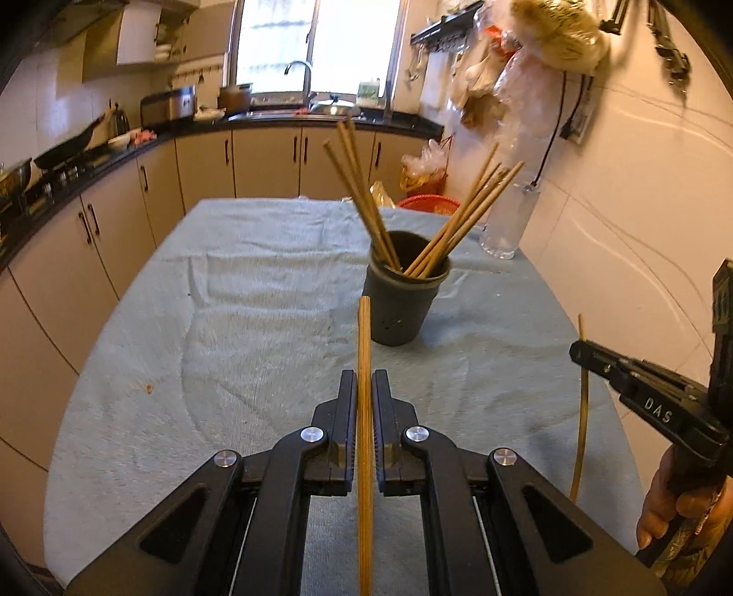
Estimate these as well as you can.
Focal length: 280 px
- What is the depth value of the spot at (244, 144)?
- The depth is 1.173 metres.
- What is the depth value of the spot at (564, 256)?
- The depth is 0.538 metres.
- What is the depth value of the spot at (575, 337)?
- The depth is 0.365 metres.
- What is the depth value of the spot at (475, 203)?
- The depth is 0.252 metres.
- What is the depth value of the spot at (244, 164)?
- The depth is 1.252 metres.
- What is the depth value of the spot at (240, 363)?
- The depth is 0.262 metres.
